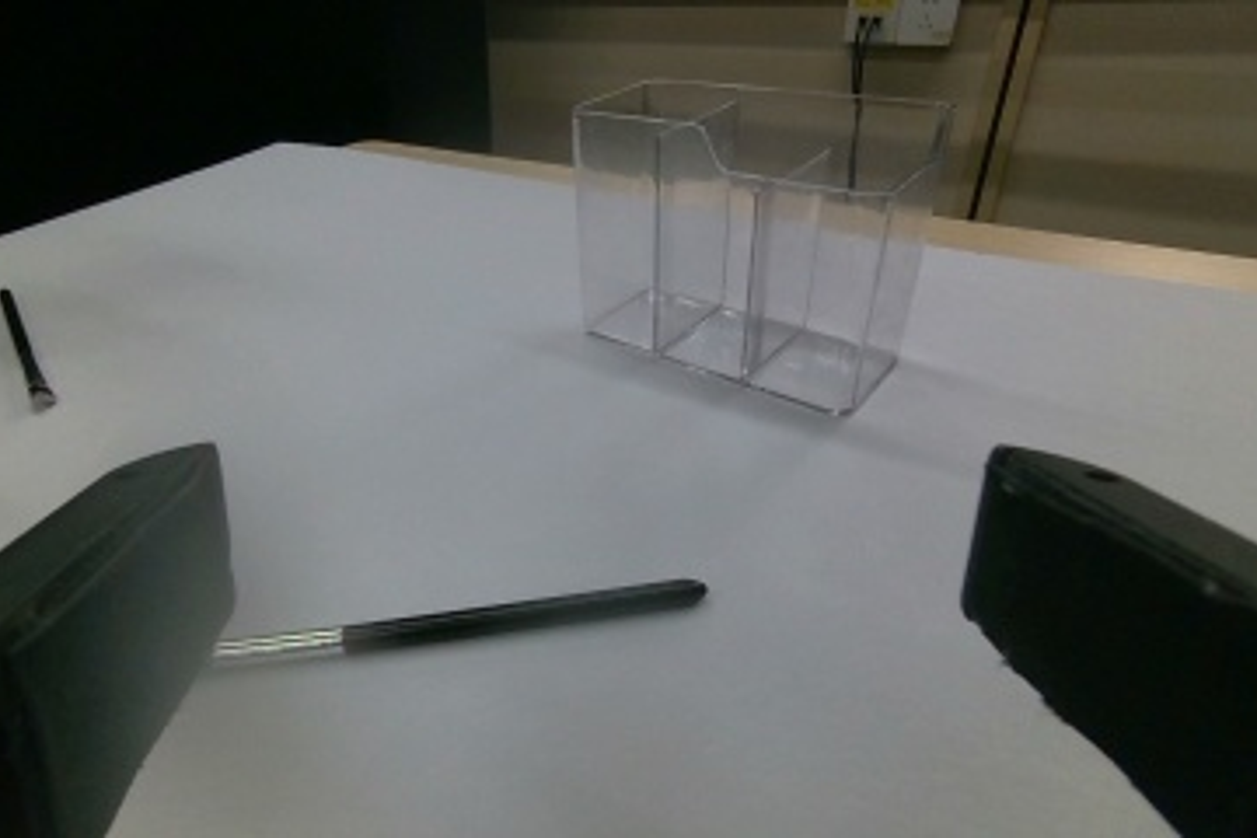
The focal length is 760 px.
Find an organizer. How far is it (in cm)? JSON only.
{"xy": [755, 186], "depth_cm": 26.0}
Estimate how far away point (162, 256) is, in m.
0.48
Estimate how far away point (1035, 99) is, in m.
1.23
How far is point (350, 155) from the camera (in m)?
0.65
